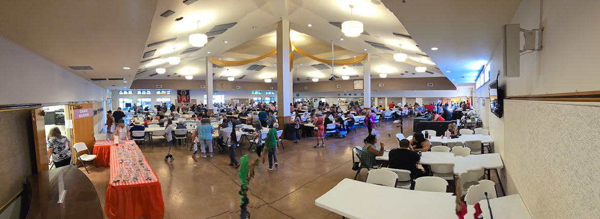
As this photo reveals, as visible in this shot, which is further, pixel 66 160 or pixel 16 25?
pixel 66 160

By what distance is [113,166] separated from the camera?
4062 mm

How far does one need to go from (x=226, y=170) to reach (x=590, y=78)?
5773 mm

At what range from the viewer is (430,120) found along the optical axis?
30.9ft

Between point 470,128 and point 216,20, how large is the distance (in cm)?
916

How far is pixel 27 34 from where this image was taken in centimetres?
315

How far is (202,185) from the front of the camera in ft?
16.2

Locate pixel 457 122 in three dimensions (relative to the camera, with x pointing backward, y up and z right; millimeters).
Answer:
(-9180, -448, 5493)

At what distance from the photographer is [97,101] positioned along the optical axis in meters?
12.1

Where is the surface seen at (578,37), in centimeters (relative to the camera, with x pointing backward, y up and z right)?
(-144, 40, 153)

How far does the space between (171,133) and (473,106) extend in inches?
700

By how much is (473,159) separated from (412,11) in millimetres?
2486

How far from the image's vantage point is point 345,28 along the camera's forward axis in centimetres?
598

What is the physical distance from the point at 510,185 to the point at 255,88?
861 inches

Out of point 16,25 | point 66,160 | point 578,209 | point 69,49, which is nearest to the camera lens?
point 578,209

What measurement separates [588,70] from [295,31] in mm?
11979

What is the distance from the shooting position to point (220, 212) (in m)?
3.79

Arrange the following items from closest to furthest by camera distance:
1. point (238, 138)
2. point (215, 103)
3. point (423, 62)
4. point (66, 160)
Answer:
1. point (66, 160)
2. point (238, 138)
3. point (423, 62)
4. point (215, 103)

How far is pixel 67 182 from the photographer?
375 centimetres

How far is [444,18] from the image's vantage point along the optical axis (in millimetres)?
3535

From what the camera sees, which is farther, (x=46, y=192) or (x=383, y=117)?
(x=383, y=117)

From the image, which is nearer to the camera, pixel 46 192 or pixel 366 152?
pixel 46 192

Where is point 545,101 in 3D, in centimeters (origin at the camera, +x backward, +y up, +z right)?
(-169, 5, 158)
